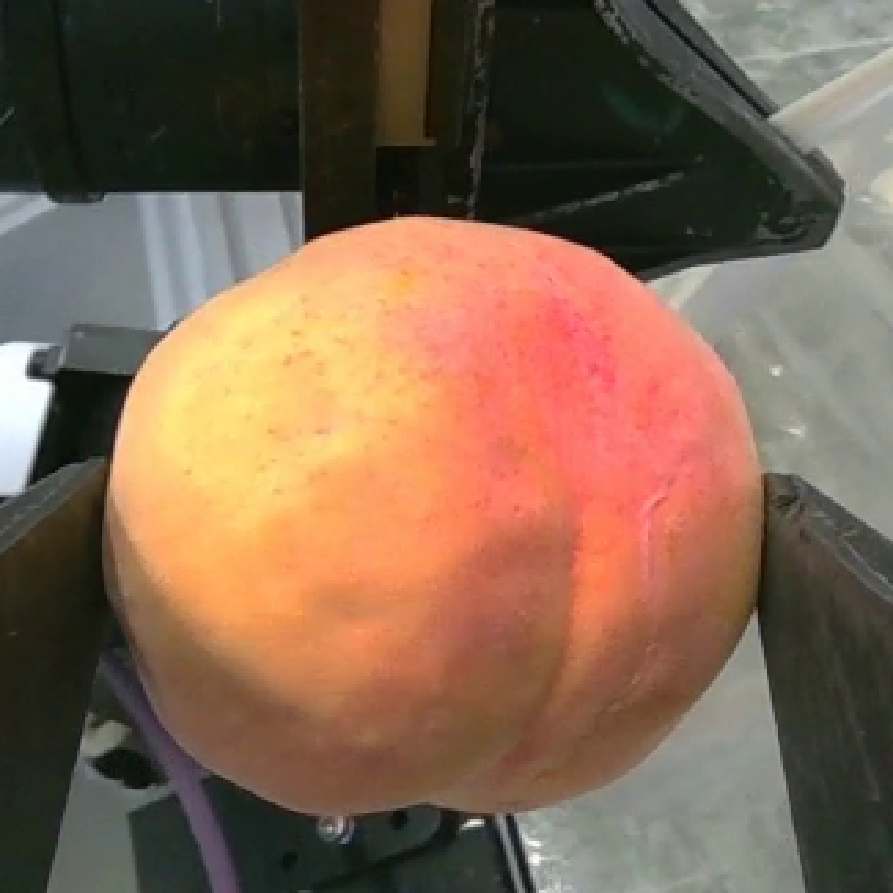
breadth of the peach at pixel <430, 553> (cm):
7.0
